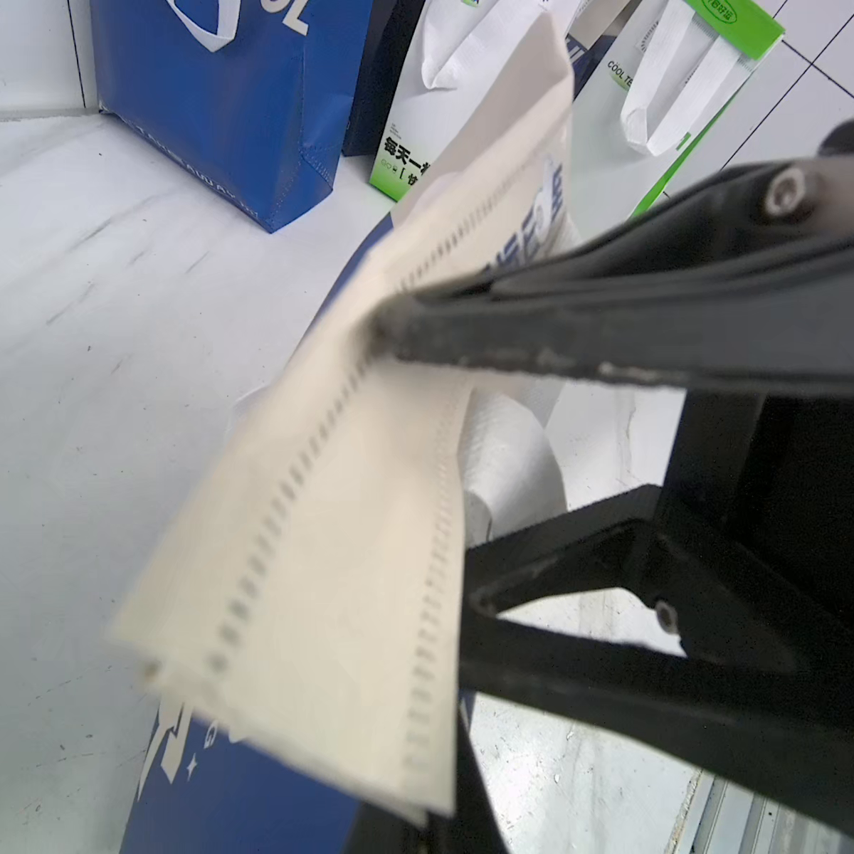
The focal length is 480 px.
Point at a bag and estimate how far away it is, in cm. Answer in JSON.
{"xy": [238, 93], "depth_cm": 36.1}
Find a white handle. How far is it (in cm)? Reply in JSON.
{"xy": [210, 40], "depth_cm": 34.4}
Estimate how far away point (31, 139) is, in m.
0.383
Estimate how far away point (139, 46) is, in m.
0.374
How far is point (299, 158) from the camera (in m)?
0.412
